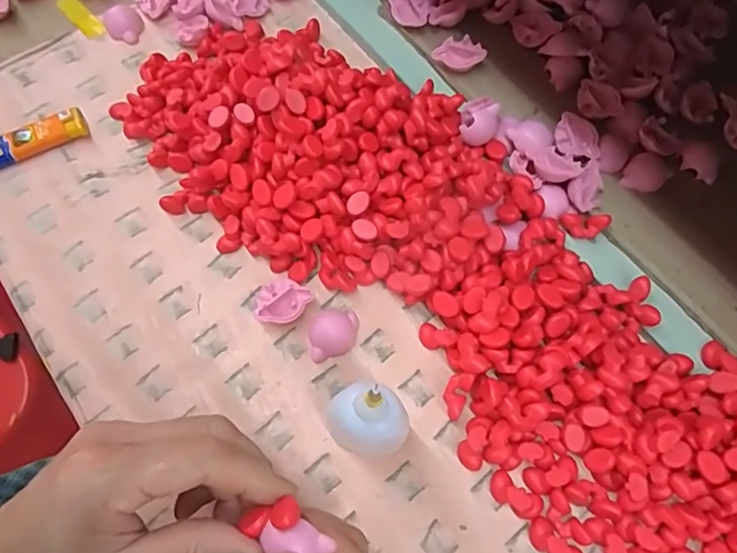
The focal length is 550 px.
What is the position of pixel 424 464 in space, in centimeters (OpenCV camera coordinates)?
(3.3, 11.0, 32.3)

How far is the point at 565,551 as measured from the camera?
0.298 meters

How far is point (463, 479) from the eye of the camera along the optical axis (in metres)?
0.321

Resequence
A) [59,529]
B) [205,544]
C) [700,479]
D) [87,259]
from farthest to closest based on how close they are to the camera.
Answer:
[87,259], [700,479], [205,544], [59,529]

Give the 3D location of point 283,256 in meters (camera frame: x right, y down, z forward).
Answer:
(-0.056, -0.013, 0.365)

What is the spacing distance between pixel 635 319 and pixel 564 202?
8.9 centimetres

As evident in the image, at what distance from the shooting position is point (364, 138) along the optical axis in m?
0.358

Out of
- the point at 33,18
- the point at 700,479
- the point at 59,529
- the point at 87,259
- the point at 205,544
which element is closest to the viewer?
the point at 59,529

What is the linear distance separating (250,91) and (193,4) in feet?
0.479

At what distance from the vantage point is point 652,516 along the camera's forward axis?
1.002 feet

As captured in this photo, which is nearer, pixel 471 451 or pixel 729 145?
pixel 471 451

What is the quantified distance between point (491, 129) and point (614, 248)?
117 millimetres

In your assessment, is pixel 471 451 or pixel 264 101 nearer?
pixel 471 451

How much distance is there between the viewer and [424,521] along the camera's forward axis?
0.311m

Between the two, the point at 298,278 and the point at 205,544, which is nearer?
the point at 205,544

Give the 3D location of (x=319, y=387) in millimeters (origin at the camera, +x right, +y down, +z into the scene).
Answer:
(-30, 68, 339)

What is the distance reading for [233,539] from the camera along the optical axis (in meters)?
0.233

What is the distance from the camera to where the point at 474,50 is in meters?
0.416

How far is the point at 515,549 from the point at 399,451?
83 mm

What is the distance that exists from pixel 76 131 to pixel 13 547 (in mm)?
295

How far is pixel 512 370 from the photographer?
326mm

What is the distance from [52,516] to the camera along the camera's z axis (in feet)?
0.672

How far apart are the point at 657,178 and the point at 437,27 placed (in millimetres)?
201
